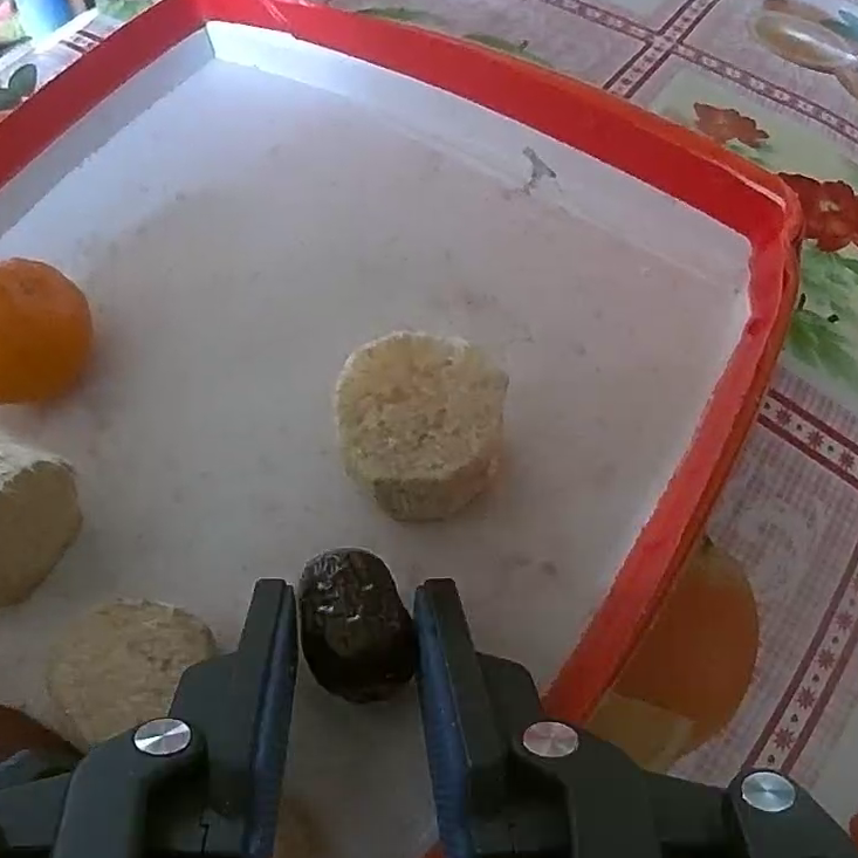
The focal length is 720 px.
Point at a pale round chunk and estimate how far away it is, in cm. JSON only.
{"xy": [419, 404], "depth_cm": 11.2}
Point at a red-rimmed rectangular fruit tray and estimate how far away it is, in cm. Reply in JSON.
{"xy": [263, 183], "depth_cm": 19.0}
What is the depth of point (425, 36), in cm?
17.3
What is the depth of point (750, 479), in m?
0.135
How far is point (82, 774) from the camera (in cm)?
7.0
